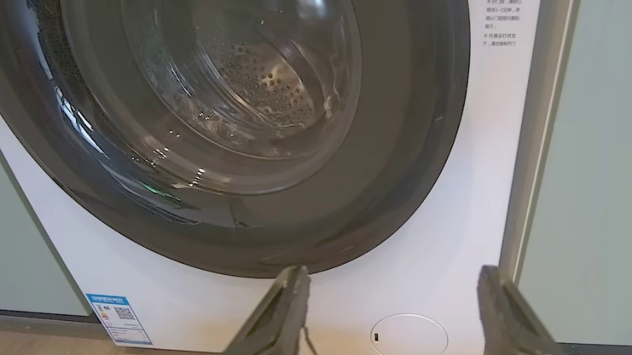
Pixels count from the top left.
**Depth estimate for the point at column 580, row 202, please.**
44.4 centimetres from the camera.

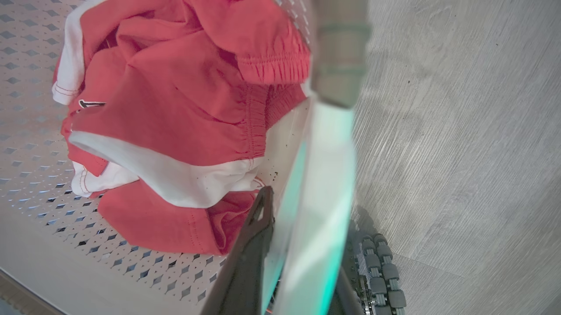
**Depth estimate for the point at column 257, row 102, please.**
16.5 centimetres from the camera.

